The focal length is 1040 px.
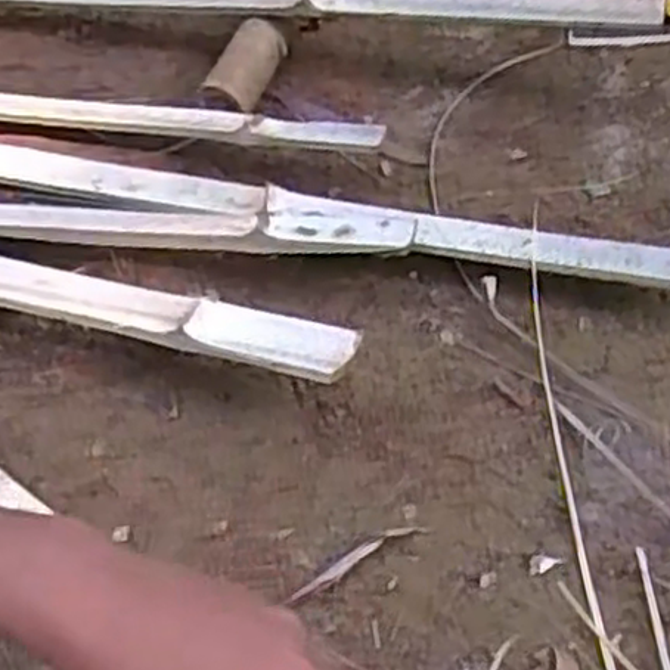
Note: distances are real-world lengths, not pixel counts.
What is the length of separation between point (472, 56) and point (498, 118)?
14.8 centimetres

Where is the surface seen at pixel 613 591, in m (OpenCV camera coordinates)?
(0.196, 0.181, 0.715)

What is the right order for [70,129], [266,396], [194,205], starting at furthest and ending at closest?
[70,129] > [194,205] > [266,396]

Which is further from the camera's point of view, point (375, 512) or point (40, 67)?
point (40, 67)

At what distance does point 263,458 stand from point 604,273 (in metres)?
0.329

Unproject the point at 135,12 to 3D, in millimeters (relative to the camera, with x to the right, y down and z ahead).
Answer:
(-242, -396, 1334)

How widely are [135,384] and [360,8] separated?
1.754 feet

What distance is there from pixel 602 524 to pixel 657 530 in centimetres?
4.0

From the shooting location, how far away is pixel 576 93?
1150mm

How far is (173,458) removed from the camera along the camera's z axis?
82.9 cm

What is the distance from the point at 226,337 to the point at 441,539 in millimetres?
227

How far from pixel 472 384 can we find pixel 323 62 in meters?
0.595

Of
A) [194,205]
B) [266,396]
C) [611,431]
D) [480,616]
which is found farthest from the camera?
[194,205]

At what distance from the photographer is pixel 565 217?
1.012 metres

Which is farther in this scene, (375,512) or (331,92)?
(331,92)

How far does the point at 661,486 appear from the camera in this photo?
2.510 feet

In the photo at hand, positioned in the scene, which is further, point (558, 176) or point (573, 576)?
point (558, 176)

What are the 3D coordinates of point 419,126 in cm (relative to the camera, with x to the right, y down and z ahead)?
(9.5, -23.0, 115.4)

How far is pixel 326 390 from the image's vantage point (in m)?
0.875

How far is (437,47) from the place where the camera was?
1.281 metres

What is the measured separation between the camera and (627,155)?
42.12 inches

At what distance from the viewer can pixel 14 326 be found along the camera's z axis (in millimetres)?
986

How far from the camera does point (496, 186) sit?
105.6 cm
